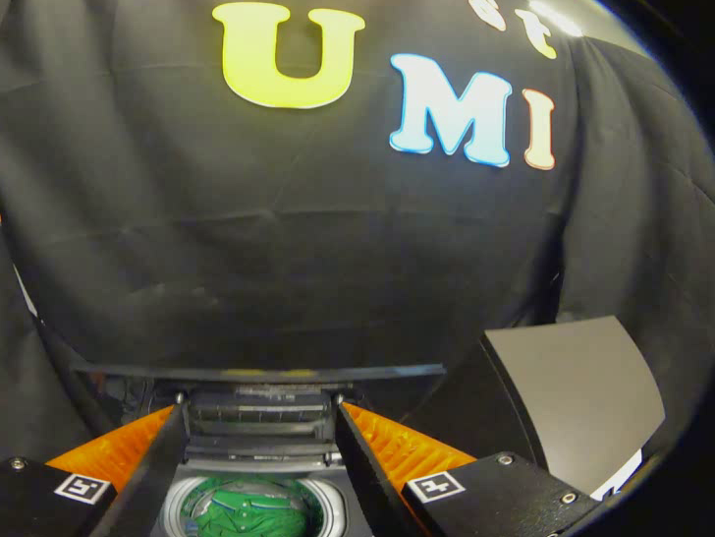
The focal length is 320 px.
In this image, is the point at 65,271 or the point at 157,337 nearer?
the point at 65,271

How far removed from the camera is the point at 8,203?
315mm

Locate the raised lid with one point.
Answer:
(259, 372)

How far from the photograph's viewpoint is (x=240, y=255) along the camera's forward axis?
28.51 inches

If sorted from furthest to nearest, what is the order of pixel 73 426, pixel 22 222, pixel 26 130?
pixel 73 426, pixel 22 222, pixel 26 130

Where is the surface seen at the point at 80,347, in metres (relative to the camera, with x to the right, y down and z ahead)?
(-0.664, 0.229, 0.549)

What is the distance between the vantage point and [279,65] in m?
0.55

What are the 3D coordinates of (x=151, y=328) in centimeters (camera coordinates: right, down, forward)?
(-49.7, 17.3, 66.0)

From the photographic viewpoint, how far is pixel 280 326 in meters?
0.85

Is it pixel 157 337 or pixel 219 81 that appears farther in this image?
pixel 157 337

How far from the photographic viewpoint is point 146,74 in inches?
16.25

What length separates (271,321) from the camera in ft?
2.73

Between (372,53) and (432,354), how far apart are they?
1.08 meters

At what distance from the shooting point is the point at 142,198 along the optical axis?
1.771 ft

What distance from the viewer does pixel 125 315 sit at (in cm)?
60.2

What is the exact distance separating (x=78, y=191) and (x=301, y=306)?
2.085ft

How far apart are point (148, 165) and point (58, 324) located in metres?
0.48

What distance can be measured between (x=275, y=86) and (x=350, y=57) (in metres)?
0.20
